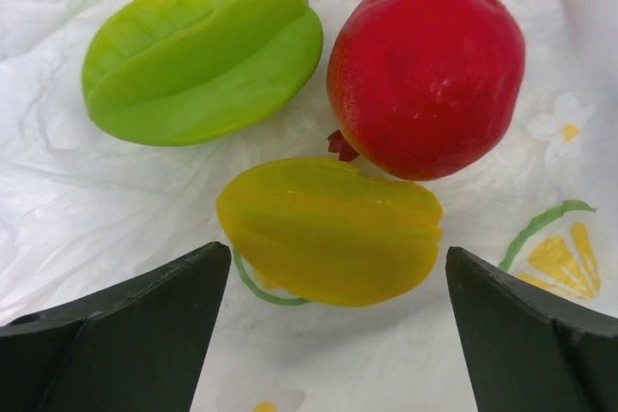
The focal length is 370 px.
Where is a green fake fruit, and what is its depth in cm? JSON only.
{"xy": [199, 64], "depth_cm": 13.5}
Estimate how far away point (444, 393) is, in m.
0.22
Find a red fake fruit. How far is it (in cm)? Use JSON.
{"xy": [427, 68], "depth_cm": 11.1}
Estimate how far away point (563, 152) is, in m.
0.20
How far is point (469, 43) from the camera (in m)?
0.11
